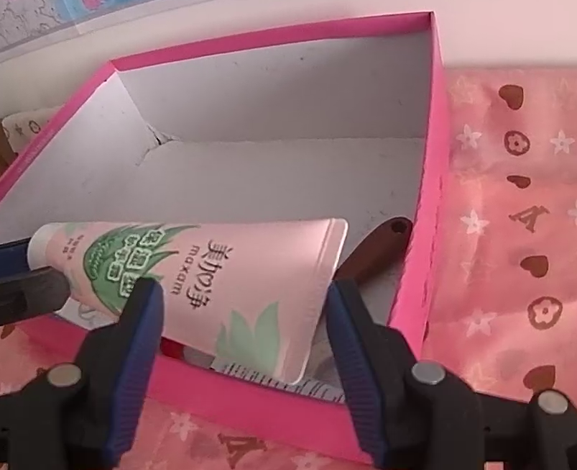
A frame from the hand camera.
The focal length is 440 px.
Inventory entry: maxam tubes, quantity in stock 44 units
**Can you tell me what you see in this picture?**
My gripper is at a pink-edged open box on a patterned cloth, with a maxam squeeze tube between its fingers and a brown-handled item in the box.

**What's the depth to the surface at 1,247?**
18.4 centimetres

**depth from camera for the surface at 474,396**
7.6 centimetres

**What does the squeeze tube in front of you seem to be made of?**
Soft plastic

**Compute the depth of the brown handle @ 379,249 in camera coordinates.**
26.5 centimetres

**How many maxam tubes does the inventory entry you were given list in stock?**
The entry lists 44 units in stock.

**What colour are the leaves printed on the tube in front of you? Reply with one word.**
Green

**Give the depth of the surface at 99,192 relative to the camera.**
38.0 centimetres

